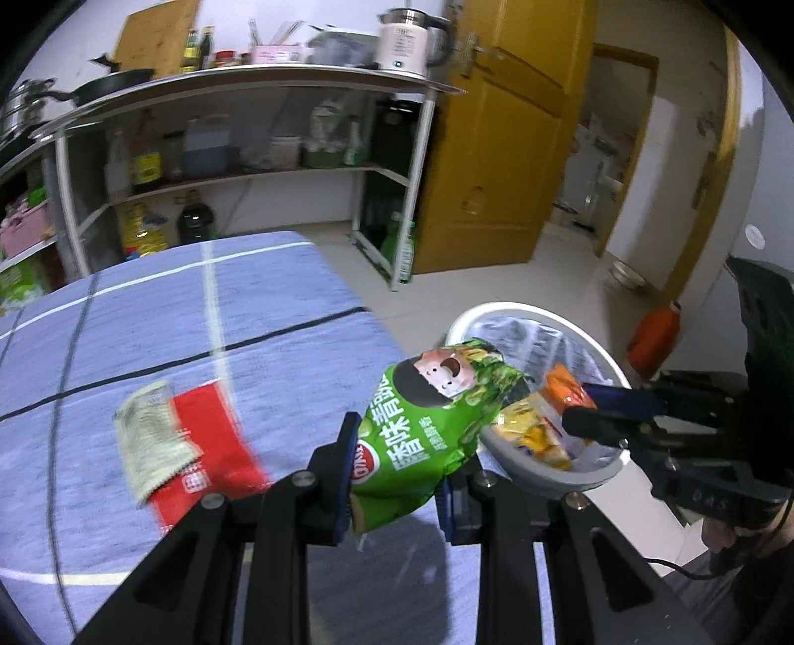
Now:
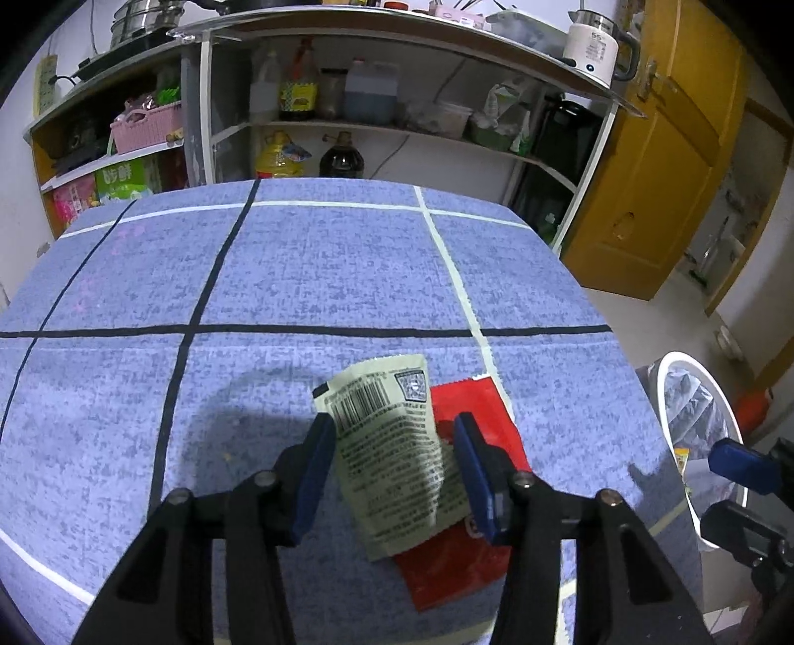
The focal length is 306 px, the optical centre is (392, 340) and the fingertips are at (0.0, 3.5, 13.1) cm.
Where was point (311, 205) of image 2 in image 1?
[130, 285]
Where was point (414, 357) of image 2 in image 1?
[163, 380]
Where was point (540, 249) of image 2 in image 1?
[307, 259]
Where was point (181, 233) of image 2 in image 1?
[52, 330]
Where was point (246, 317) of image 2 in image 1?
[86, 380]
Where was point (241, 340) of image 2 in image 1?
[83, 395]
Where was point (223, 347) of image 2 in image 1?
[75, 402]
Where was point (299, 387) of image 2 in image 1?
[110, 415]
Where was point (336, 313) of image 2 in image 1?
[131, 363]
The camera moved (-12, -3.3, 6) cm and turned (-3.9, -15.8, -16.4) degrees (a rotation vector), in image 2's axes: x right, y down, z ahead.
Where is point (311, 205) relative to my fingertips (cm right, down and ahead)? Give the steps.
Match in image 1: (130, 285)
Lens distortion: too large to triangulate
Depth ≈ 25.1 cm
Right of the camera ≈ -7.3 cm
Down from the camera ≈ -12.2 cm
From the fingertips = (right, down, depth) - fingertips = (-7.3, -12.2, 25.1) - (0.0, 3.5, 13.1) = (-7.3, -15.7, 12.0) cm
Between the fingers? no
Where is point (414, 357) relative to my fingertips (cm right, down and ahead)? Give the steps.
Match in image 1: (163, 380)
Lens distortion: too large to triangulate
Depth ≈ 14.5 cm
Right of the camera = (x - centre x) × depth / focal length = (414 - 392) × 14.5 / 306 = 1.0 cm
Down from the camera = (y - centre y) × depth / focal length = (357 - 340) × 14.5 / 306 = 0.8 cm
From the fingertips = (right, down, depth) - fingertips = (1.0, 0.8, 14.5) - (0.0, 3.5, 13.1) = (1.0, -2.7, 1.4) cm
Between the fingers? no
